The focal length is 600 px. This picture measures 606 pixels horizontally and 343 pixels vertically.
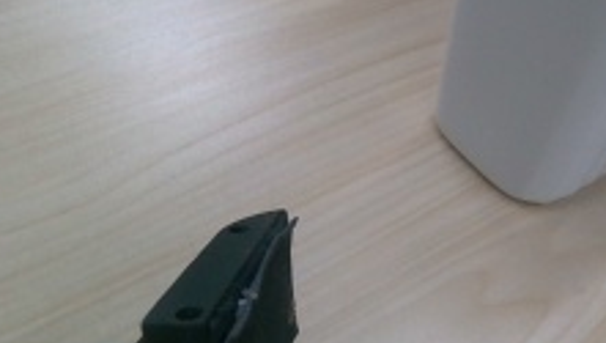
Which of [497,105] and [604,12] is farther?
[497,105]

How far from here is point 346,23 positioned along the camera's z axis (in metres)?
0.30

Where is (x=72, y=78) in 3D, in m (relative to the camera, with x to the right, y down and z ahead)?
(-0.092, -0.038, 0.267)

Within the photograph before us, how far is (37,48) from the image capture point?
279 millimetres

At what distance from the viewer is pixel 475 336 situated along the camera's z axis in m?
0.19

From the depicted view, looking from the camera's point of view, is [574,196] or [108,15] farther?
[108,15]

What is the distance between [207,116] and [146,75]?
0.04 meters

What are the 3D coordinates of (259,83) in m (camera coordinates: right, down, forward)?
(-0.017, -0.037, 0.267)

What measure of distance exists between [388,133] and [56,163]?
0.12m

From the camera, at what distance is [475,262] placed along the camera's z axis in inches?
8.12

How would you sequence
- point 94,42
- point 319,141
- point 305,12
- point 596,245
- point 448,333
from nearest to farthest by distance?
point 448,333
point 596,245
point 319,141
point 94,42
point 305,12

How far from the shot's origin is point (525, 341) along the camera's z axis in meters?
0.19

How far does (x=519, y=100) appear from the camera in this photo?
0.19 meters

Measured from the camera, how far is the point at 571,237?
0.21 m

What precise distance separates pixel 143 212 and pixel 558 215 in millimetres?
154

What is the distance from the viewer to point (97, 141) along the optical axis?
24.3 cm

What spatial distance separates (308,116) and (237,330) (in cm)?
18.3

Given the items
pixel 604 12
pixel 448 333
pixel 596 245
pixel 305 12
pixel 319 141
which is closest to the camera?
pixel 604 12

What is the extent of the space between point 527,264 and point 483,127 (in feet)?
0.17

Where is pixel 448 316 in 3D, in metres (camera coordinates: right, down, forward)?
(0.049, 0.049, 0.192)

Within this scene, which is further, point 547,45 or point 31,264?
point 31,264

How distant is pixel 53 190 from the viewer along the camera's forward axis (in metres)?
0.23
